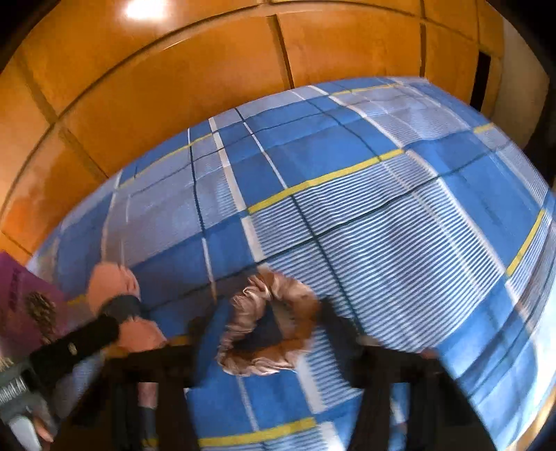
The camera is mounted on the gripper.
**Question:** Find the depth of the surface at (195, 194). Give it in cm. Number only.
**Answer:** 19.9

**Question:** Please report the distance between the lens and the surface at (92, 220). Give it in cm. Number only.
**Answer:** 23.7

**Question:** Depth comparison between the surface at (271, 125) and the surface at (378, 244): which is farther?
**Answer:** surface at (271, 125)

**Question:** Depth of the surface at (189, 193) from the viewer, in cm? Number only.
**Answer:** 20.3

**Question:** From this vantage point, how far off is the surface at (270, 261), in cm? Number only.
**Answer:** 14.8

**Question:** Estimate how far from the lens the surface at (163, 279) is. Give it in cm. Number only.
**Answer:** 15.9

